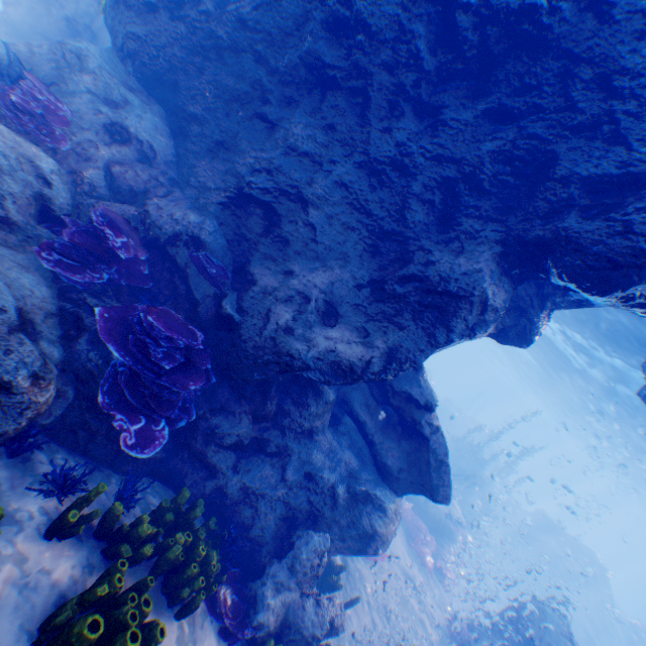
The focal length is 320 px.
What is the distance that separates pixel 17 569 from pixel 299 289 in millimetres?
4856

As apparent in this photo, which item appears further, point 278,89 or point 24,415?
point 278,89

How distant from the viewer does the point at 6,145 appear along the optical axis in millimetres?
4574

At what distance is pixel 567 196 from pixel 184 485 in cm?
819

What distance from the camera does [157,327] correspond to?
15.6 ft

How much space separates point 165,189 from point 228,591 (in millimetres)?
7625

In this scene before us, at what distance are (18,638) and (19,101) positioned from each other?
7.27m

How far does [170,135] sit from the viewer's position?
25.2 ft

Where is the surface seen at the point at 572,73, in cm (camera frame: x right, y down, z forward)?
(391, -391, 505)

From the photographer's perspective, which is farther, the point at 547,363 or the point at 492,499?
the point at 547,363

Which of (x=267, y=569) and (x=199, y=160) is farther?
(x=199, y=160)

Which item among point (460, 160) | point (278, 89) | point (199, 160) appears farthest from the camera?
point (199, 160)

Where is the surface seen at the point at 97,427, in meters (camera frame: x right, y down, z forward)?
(-3.45, 1.60, 4.95)

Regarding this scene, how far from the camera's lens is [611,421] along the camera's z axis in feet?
87.4

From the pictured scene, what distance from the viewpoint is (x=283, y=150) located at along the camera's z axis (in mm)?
6488

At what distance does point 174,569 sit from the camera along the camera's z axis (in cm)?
436

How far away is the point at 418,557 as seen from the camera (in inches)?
574

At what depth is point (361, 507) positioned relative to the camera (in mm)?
6770

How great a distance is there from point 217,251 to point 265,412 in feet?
11.1

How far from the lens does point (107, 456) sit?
16.9 ft

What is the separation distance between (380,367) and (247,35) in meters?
6.99

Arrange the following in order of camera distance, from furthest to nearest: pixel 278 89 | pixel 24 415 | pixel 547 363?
1. pixel 547 363
2. pixel 278 89
3. pixel 24 415

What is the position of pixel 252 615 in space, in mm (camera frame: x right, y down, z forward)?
(-1088, 4534, 5012)
